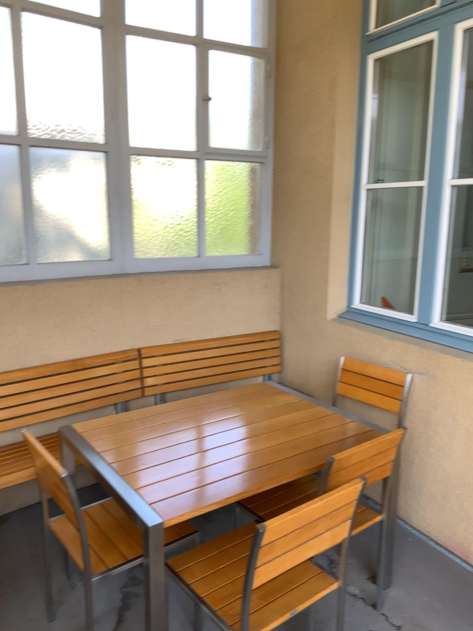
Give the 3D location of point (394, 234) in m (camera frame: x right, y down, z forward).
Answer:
(1.11, -0.52, 3.66)

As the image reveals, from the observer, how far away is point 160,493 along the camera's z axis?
1.73m

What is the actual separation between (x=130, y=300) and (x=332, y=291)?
4.18 feet

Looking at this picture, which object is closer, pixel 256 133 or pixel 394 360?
pixel 394 360

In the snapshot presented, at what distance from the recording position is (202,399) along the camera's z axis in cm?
264

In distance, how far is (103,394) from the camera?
3.13 metres

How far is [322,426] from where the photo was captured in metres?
2.32

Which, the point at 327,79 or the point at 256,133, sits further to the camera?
the point at 256,133

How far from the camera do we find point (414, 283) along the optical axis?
361 centimetres

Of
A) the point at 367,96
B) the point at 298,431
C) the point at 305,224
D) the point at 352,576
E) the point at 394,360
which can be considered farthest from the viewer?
the point at 305,224

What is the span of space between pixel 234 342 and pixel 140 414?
129 centimetres

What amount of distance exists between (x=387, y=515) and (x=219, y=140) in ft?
8.17

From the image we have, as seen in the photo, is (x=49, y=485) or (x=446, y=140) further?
(x=446, y=140)

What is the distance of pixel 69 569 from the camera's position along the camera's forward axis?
2463 millimetres

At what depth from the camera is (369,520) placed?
6.98 ft

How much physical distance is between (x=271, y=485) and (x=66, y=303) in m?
1.73

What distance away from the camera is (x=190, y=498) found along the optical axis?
1707 mm

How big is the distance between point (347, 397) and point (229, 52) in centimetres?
235

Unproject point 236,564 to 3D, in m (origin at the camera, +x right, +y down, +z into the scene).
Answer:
(0.00, 0.87, 1.79)

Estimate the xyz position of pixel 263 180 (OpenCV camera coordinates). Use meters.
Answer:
(0.20, -0.92, 3.76)

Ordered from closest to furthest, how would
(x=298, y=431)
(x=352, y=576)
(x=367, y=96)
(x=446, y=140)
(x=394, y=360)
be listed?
1. (x=298, y=431)
2. (x=352, y=576)
3. (x=446, y=140)
4. (x=394, y=360)
5. (x=367, y=96)

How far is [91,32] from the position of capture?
9.94ft

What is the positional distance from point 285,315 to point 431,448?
1432 millimetres
